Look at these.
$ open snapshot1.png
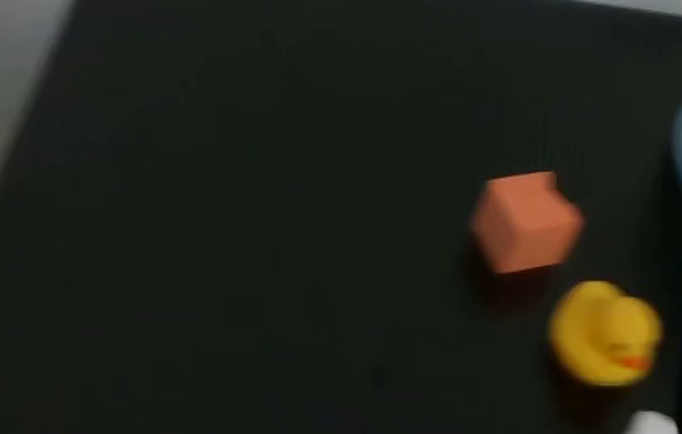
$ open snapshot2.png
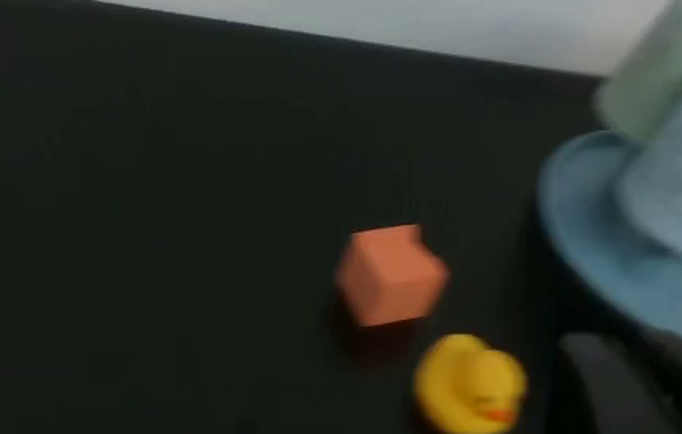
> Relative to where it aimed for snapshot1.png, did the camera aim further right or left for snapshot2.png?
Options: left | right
right
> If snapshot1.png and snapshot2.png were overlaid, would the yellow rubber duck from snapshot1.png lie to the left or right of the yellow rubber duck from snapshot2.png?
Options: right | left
right
